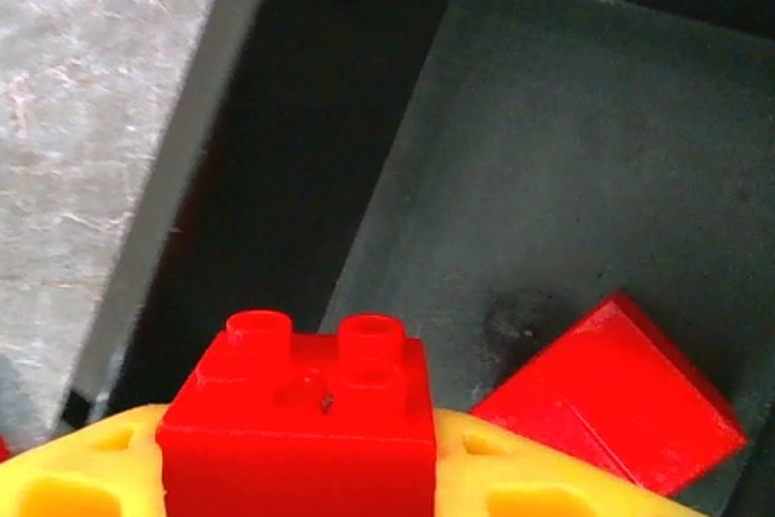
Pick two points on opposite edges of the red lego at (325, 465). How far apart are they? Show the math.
Real size ≈ 2.9 cm
Edge pixels: (163, 465), (433, 465)
Size in pixels = 433 − 163 = 270 px
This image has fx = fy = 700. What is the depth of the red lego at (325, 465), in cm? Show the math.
Distance from the camera = focal length × real size ÷ size in pixels = 700 × 2.9 ÷ 270 = 7.5 cm
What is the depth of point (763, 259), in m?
0.142
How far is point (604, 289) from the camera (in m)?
0.155
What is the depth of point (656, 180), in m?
0.153
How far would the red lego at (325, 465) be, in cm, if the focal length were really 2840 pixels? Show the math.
Distance from the camera = focal length × real size ÷ size in pixels = 2840 × 2.9 ÷ 270 = 30.5 cm
